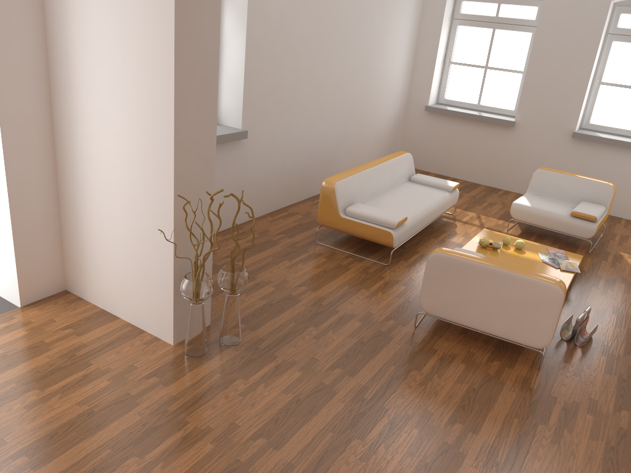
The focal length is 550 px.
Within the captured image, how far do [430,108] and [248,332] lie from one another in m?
5.59

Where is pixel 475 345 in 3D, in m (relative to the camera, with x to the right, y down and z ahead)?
(1.15, 0.79, 3.93)

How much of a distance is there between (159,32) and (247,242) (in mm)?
2630

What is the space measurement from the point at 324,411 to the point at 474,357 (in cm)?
126

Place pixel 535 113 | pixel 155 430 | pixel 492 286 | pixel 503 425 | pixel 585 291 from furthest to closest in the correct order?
1. pixel 535 113
2. pixel 585 291
3. pixel 492 286
4. pixel 503 425
5. pixel 155 430

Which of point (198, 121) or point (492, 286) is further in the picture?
point (492, 286)

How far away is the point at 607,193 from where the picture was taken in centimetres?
619

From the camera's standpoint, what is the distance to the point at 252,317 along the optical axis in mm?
3990

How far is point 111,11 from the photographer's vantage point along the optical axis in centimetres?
305

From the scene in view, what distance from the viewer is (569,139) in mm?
7392

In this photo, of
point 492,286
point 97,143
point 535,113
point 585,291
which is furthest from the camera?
point 535,113

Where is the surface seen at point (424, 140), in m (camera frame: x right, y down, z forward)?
(1.69, -1.50, 8.50)

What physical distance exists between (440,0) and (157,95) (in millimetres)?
6057

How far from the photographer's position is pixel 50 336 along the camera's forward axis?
3519 millimetres

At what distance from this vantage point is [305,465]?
2.72 metres

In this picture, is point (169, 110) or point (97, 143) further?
point (97, 143)

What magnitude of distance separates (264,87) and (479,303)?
3024mm

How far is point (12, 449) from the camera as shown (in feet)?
8.64

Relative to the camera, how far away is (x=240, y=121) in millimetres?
5265

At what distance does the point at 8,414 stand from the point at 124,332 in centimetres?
91

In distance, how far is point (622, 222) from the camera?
23.3ft

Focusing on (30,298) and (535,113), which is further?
(535,113)

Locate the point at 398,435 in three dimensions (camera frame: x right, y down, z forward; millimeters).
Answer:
(454, 1088, 2993)
